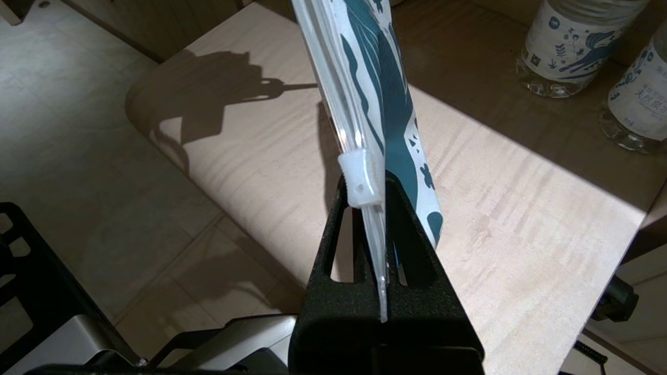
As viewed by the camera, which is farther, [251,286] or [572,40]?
[251,286]

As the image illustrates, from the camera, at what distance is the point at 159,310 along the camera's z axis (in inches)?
42.31

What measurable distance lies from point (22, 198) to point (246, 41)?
147.5 cm

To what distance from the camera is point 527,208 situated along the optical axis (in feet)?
0.920

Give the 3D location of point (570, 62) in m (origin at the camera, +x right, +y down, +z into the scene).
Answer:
(0.198, -0.104, 0.290)

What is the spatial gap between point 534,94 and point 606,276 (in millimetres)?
177

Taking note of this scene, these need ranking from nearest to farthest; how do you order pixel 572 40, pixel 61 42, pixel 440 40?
pixel 572 40 < pixel 440 40 < pixel 61 42

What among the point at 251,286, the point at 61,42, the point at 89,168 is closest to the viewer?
the point at 251,286

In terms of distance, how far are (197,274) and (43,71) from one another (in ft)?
4.932

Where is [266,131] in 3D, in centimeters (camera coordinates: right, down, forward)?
(-6.7, -5.7, 35.0)

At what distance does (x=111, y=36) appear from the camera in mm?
1832

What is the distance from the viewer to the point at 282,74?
0.393 meters

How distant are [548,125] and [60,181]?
1667 millimetres

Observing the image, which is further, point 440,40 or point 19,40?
point 19,40

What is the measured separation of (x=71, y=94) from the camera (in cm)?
165.6

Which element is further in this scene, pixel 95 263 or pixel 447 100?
pixel 95 263

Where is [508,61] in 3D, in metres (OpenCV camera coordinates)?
(0.180, -0.130, 0.360)

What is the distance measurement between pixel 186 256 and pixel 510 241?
3.583 feet

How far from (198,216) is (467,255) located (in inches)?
43.72

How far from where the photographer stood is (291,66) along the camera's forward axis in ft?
1.303

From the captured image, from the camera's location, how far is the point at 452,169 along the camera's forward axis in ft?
0.999

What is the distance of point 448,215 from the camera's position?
28.4 centimetres

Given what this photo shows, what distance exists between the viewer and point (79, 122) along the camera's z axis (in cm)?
155.1
